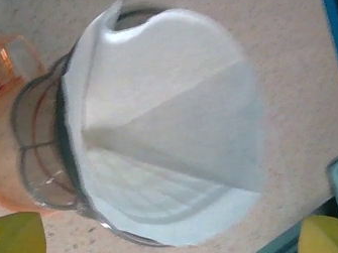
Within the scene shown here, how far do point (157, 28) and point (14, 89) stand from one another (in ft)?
0.485

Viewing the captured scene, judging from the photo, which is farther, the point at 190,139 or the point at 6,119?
the point at 6,119

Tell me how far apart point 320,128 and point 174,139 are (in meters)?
0.412

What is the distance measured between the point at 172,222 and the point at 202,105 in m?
0.065

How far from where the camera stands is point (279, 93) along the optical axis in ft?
1.666

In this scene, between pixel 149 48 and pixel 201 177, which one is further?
pixel 201 177

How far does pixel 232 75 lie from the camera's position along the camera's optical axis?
0.197 metres

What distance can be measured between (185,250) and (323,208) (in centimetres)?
25.0

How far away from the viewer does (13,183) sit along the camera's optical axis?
285mm

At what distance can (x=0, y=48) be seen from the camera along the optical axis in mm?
241

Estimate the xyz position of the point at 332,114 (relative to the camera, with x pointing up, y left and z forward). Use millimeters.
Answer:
(19, -244, 587)

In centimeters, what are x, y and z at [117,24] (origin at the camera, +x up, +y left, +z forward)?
(4.0, 2.0, 15.1)

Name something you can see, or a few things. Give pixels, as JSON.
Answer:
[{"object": "dripper", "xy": [19, 152]}, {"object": "coffee filter", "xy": [165, 137]}]

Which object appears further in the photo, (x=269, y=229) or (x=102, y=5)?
(x=269, y=229)

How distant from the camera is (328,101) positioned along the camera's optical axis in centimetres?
58.5

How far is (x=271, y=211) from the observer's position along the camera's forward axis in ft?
1.531

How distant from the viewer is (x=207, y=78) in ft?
0.652

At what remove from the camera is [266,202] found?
465mm
